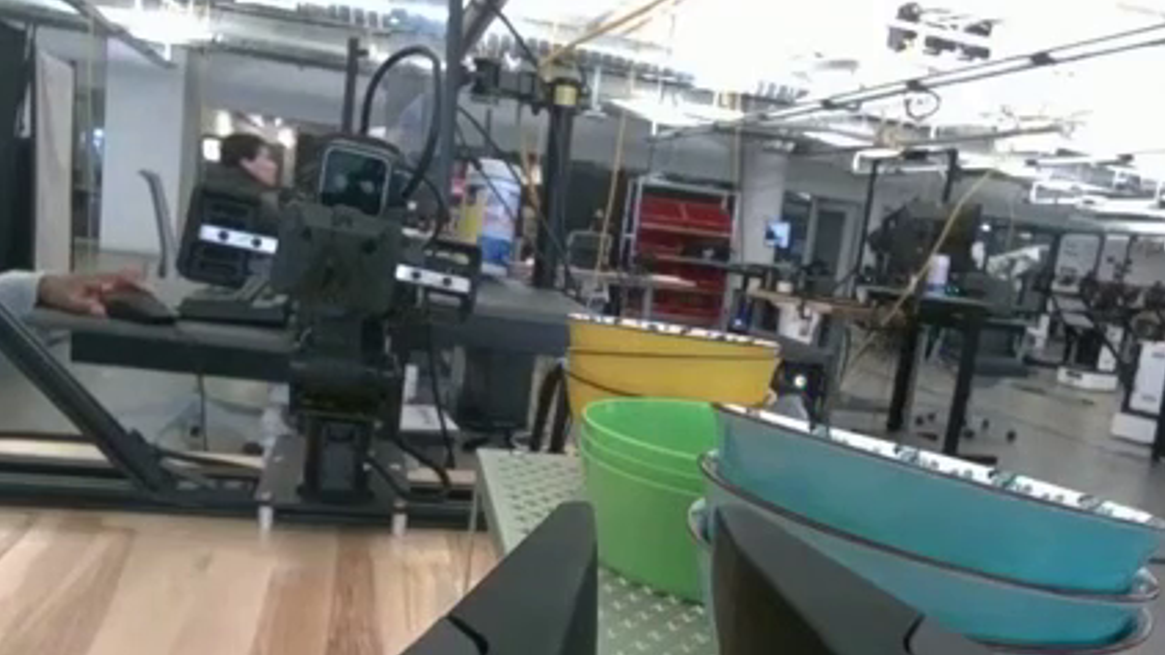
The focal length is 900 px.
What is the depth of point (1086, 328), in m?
5.179
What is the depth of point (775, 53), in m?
4.848
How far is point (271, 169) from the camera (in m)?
0.633
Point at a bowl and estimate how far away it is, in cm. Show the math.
Position in the image: (984, 518)
Opposite edges: (718, 449), (1144, 561)
Size in the image = sqrt((1144 - 718)**2 + (561 - 449)**2) = 440 px
Real size ~ 10.6 cm
Depth = focal length * real size / size in the image = 900 * 10.6 / 440 = 21.7 cm
